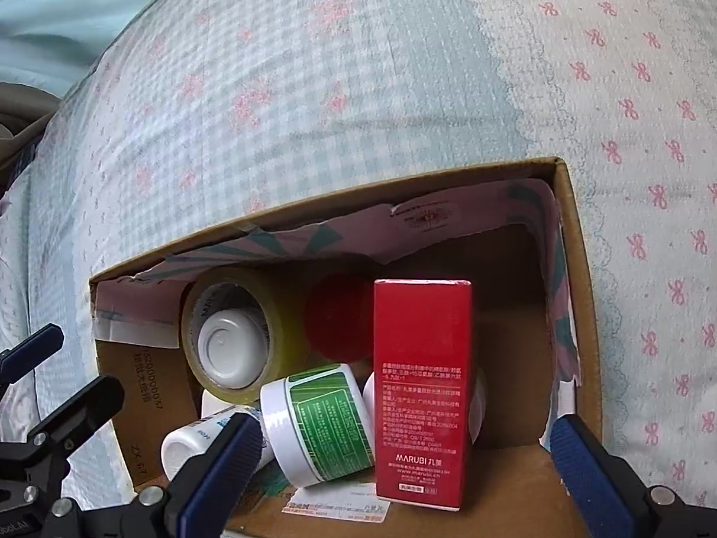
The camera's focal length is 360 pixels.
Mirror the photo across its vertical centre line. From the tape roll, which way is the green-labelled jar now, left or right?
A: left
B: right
A
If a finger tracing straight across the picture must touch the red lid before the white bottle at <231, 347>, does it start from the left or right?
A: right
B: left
A
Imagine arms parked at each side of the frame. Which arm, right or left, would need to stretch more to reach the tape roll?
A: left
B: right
B
